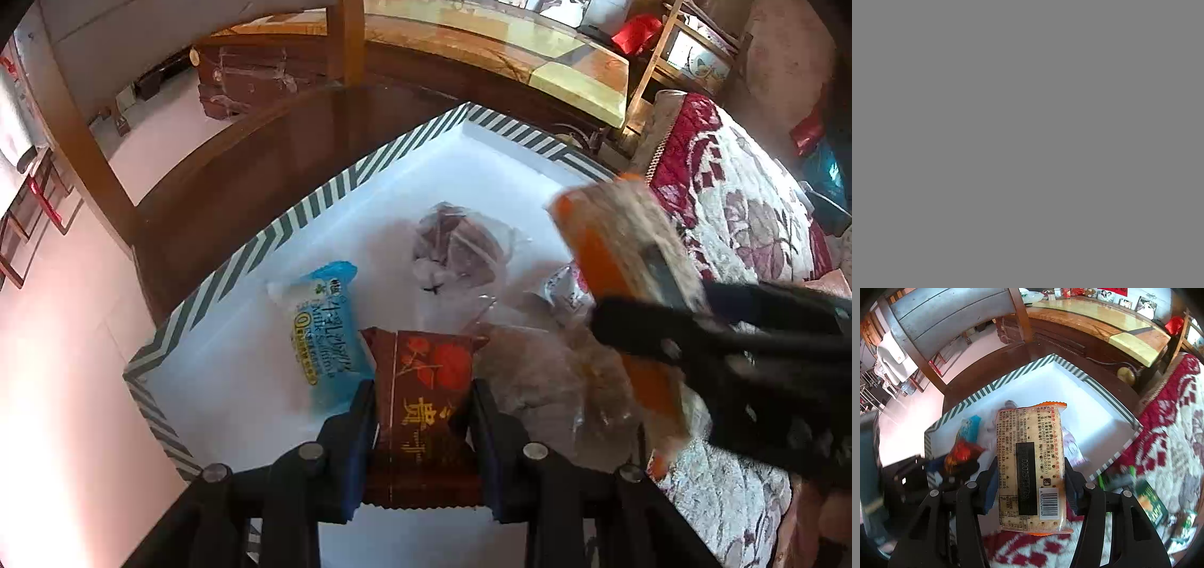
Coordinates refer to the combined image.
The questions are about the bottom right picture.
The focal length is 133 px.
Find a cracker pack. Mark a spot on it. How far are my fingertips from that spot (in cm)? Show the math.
Where the fingertips would meet: pixel (1031, 465), depth ≈ 12.9 cm
Cracker pack: pixel (1032, 467), depth ≈ 9.8 cm
Forward = object depth − fingertip depth = 9.8 − 12.9 = -3.1 cm
Right of the fingertips ≈ 0.0 cm
Down from the fingertips ≈ -0.8 cm
Total distance = √(forward² + right² + down²) = √((-3.1)² + 0.0² + (-0.8)²) = 3.2 cm
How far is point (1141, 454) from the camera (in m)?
0.163
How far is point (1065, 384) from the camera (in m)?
0.239
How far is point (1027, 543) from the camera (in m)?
0.143
